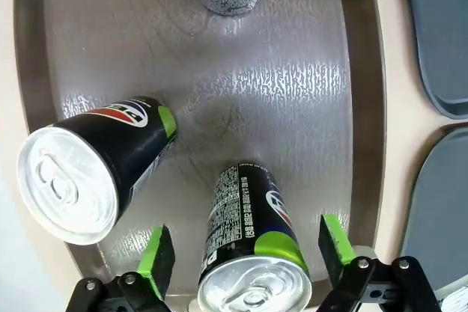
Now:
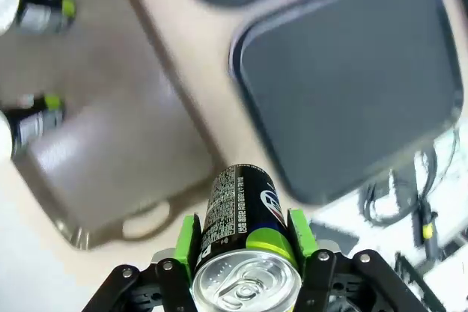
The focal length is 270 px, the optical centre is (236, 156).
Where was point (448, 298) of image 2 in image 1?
out of view
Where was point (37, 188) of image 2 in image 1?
hidden
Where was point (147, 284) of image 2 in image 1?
on the gripper
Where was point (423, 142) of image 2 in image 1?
out of view
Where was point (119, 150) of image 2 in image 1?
hidden
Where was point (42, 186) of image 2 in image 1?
hidden
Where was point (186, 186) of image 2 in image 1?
hidden
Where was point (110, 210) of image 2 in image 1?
[177, 283]
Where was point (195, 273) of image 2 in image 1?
on the gripper
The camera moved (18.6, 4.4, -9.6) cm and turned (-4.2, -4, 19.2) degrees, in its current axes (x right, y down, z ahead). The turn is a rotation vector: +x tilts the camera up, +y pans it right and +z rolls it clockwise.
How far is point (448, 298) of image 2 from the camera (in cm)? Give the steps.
Same point in image 1: out of view, so can't triangulate
Depth ≈ 77.7 cm
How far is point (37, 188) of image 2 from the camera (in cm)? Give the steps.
Same point in image 1: hidden, so can't triangulate
Depth ≈ 32.7 cm
